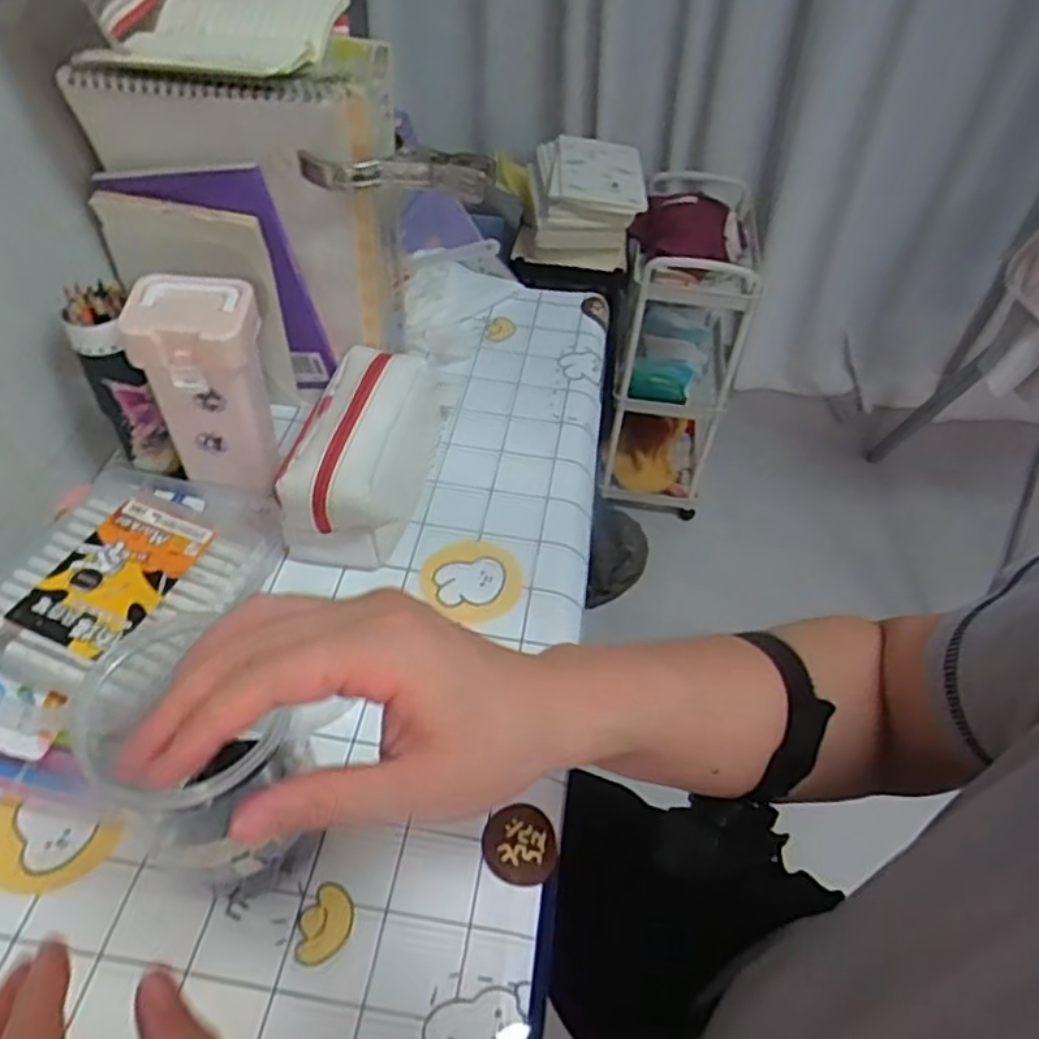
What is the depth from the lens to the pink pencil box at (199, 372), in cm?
59.0
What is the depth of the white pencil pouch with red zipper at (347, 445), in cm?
64.5
